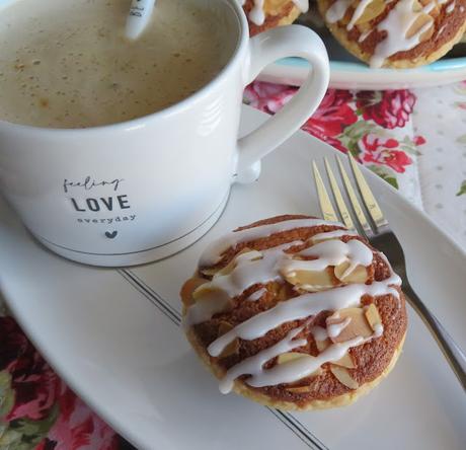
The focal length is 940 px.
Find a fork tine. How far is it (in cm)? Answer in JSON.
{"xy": [354, 201], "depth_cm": 33.7}
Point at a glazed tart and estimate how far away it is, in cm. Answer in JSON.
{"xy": [295, 313], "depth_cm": 28.1}
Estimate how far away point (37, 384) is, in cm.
32.1
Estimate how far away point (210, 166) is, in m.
0.309
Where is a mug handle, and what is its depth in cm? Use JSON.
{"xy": [296, 106], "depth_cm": 32.5}
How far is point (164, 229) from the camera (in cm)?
31.9
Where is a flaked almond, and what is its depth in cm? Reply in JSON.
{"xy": [226, 268], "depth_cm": 29.8}
